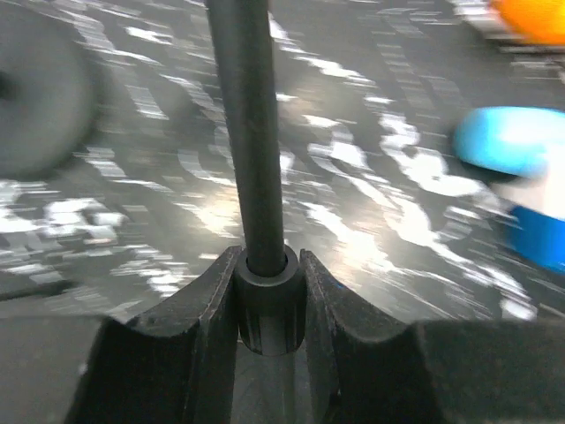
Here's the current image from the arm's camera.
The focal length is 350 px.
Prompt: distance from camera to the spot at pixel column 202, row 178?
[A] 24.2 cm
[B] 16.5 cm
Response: [A] 24.2 cm

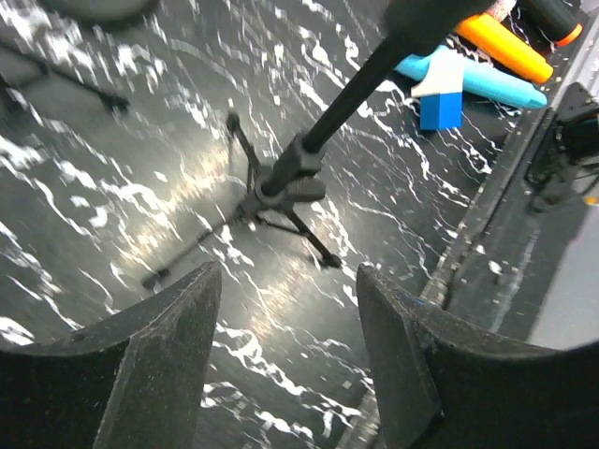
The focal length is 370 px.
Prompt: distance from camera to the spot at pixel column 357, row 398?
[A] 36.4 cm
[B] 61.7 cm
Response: [A] 36.4 cm

